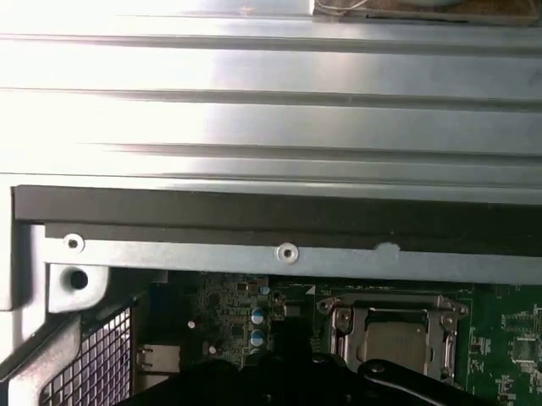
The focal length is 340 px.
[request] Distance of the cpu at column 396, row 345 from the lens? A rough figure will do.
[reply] 22cm
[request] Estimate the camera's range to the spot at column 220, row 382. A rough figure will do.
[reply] 10cm
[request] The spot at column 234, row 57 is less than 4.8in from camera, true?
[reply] No
